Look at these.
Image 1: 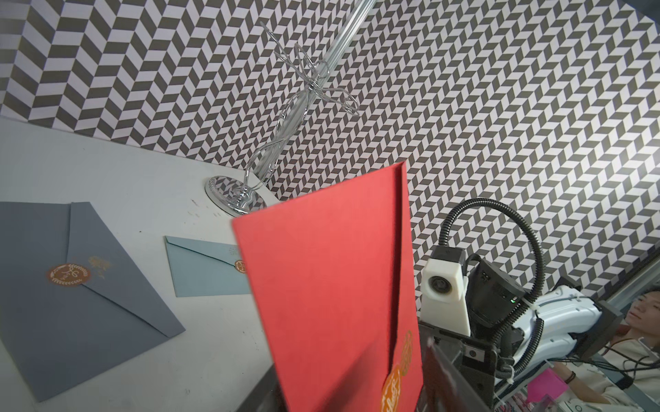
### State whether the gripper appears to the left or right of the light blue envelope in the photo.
right

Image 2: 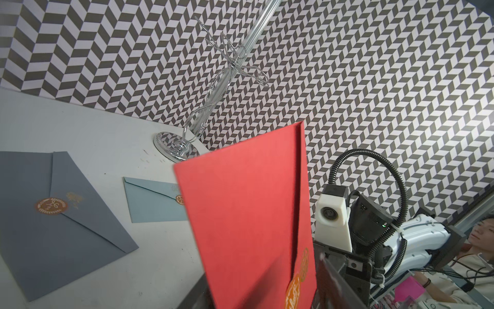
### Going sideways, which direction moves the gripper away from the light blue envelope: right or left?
right

